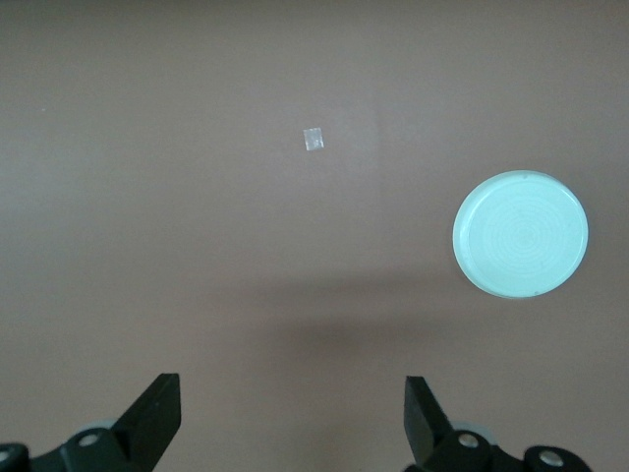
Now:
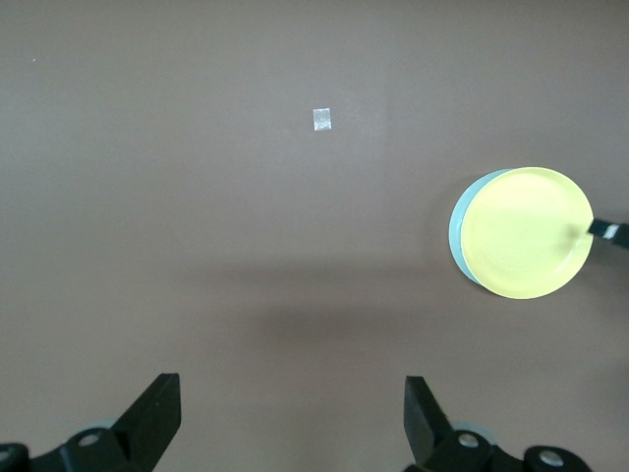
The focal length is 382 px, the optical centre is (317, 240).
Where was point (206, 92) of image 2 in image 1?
[201, 123]
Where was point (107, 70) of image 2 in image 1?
[109, 111]
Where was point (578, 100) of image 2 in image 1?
[576, 95]
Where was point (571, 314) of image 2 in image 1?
[593, 318]
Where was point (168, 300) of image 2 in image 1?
[179, 326]
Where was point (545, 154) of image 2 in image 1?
[547, 153]
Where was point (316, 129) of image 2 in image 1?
[309, 149]
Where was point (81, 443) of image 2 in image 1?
on the gripper
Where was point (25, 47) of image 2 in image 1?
[36, 99]
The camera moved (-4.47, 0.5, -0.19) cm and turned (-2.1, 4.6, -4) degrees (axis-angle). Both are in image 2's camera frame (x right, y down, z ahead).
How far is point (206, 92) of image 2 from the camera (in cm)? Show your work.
In image 1: (201, 123)
Lens distortion: small
Corrected for the turn = (201, 123) rotated by (2.1, -4.6, 4) degrees = (174, 95)
Shift in x = 174 − 206 = -32 px
Pixels from centre = 174 − 317 = -143 px
Depth = (focal length × move right − pixels from centre × move ahead) ÷ shift = (382 × (-4.47) − (-143) × (-0.19)) ÷ (-32) = (-1707.54 − 27.17) ÷ (-32) = -1734.71 ÷ (-32) = 54.2 cm
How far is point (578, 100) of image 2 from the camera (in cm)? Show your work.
In image 1: (576, 95)
Lens distortion: small
Corrected for the turn = (576, 95) rotated by (2.1, -4.6, 4) degrees = (546, 103)
Shift in x = 546 − 578 = -32 px
Pixels from centre = 546 − 317 = 229 px
Depth = (focal length × move right − pixels from centre × move ahead) ÷ shift = (382 × (-4.47) − 229 × (-0.19)) ÷ (-32) = (-1707.54 − (-43.51)) ÷ (-32) = -1664.03 ÷ (-32) = 52.0 cm
